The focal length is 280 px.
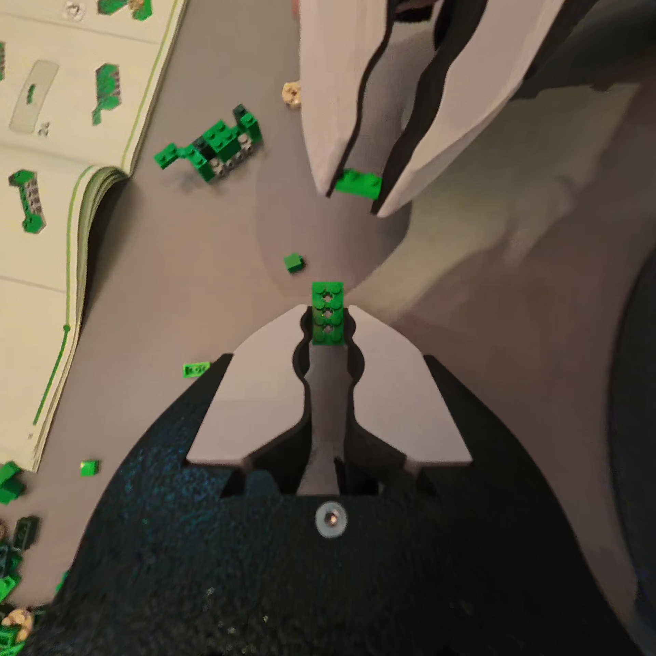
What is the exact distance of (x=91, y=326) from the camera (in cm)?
17.3

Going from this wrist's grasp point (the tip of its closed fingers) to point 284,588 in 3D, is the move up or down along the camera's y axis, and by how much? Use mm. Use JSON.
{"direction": "down", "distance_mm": 48}

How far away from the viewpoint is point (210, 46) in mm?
194

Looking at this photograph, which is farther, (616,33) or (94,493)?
(616,33)

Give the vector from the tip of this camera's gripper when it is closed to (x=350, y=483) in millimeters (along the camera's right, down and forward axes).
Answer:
(13, 100, 18)

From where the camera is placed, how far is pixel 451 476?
60mm

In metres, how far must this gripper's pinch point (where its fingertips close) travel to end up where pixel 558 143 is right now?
0.196

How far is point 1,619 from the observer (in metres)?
0.151

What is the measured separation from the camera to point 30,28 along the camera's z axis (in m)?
0.193

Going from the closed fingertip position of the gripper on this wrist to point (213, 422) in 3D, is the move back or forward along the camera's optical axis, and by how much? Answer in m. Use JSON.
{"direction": "back", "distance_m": 0.073}

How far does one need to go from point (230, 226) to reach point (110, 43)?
160mm

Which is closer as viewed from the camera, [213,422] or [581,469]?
[213,422]

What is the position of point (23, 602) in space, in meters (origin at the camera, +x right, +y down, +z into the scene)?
(-0.172, 0.155, 0.156)

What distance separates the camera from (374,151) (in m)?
0.185

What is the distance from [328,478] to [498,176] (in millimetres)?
221

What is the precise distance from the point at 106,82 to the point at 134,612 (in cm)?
28.5

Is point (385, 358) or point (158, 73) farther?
point (158, 73)

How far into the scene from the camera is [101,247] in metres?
0.179

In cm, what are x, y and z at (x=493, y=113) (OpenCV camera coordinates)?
(5.2, -6.8, 8.7)

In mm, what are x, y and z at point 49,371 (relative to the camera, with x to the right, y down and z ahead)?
(-171, 27, 168)

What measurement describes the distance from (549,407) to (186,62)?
13.05 inches

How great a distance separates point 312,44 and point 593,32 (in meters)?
0.258

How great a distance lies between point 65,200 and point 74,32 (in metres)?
0.142

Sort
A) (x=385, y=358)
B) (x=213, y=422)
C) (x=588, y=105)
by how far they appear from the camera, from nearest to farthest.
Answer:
(x=213, y=422) < (x=385, y=358) < (x=588, y=105)

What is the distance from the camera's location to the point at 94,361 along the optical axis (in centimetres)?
17.1

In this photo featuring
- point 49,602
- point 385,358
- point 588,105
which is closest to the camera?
point 385,358

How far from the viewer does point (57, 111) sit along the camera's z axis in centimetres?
18.6
